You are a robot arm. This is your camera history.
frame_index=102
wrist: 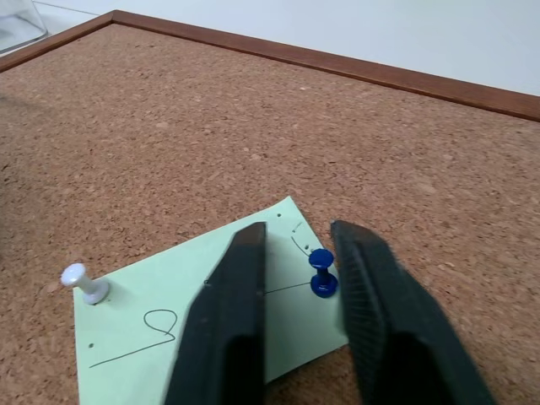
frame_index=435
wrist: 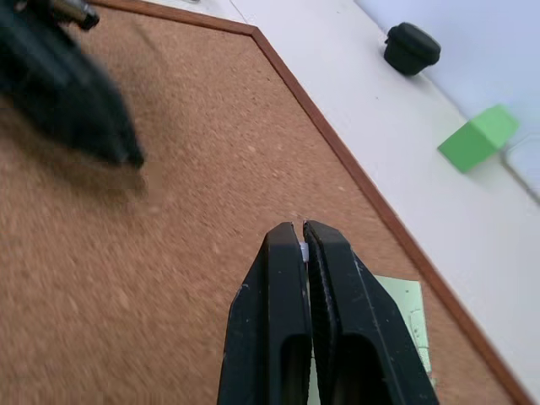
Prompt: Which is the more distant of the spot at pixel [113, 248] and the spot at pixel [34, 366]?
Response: I think the spot at pixel [113, 248].

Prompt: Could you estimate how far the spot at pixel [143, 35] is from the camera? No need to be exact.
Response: About 24 centimetres from the camera.

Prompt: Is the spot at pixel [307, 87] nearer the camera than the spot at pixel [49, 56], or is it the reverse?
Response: The spot at pixel [49, 56] is closest.

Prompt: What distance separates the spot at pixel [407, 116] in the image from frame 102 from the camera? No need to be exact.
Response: The spot at pixel [407, 116] in the image from frame 102 sits about 15 centimetres away.

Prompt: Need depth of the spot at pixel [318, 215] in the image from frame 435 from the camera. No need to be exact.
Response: I'd estimate 22 centimetres.

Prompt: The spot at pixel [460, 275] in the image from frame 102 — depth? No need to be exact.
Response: The depth is 10 centimetres.

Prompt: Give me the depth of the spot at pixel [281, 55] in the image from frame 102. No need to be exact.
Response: Maybe 20 centimetres.

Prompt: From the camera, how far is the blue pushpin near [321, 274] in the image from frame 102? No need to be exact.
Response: Maybe 9 centimetres.

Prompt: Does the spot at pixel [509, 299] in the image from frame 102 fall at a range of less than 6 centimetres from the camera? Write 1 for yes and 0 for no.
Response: 0

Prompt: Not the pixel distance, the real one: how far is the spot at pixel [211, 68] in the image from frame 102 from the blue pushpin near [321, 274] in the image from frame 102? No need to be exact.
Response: Just about 15 centimetres.

